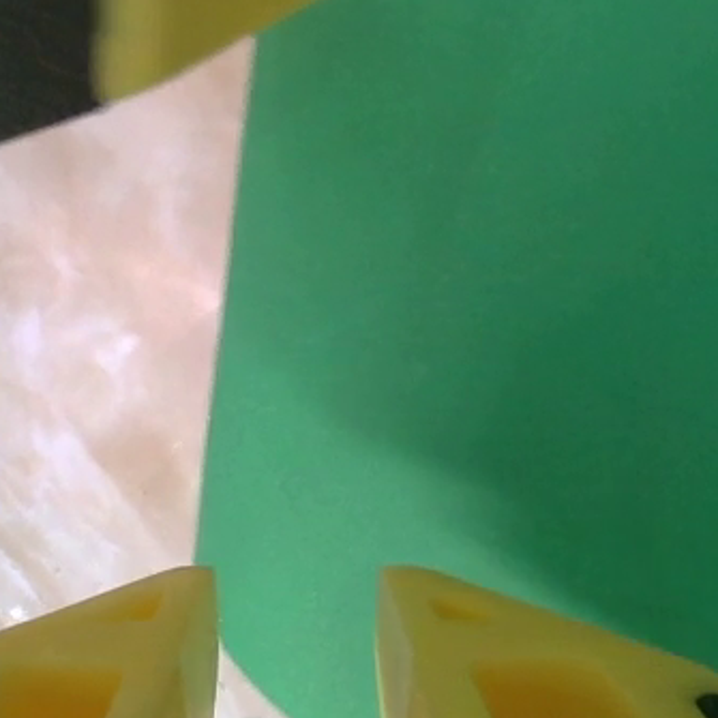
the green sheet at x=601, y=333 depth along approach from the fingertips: 2.1 centimeters.
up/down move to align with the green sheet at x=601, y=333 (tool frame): Up by 2.3 centimeters.
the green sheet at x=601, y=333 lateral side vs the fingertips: Right.
